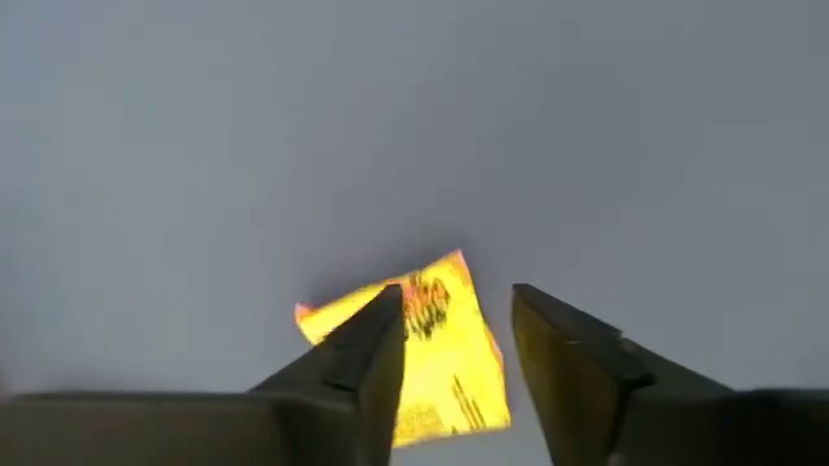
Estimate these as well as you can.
**Tell me the gap between the fingertips and the yellow packet at (x=454, y=392).
(1) 6.3 cm
(2) 3.6 cm**
(1) 6.3 cm

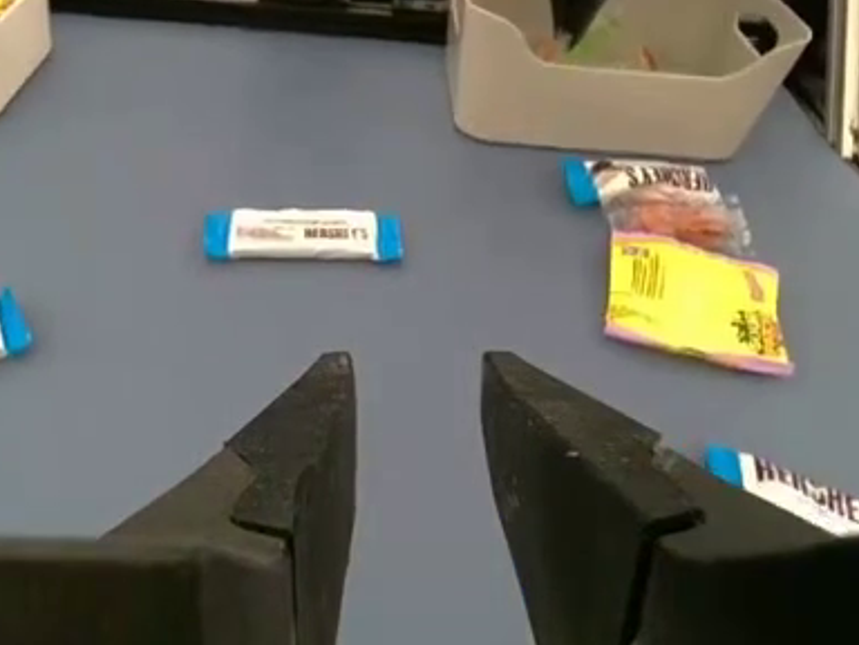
**Tell me the gap between the fingertips and the yellow Sour Patch packet at (x=692, y=305).
(1) 14.3 cm
(2) 26.0 cm
(3) 4.4 cm
(4) 7.9 cm**
(2) 26.0 cm

